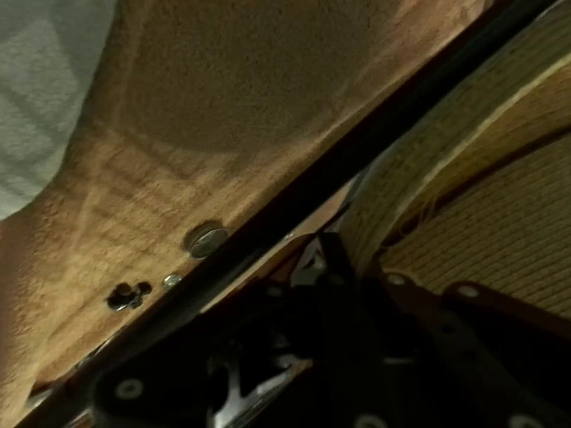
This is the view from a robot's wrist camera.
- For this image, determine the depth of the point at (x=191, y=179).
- It's roughly 34.1 centimeters from the lens.
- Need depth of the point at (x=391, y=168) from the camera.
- I'd estimate 14.9 centimeters.
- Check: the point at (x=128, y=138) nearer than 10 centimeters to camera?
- No
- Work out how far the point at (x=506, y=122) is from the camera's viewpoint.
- About 20.1 centimeters.
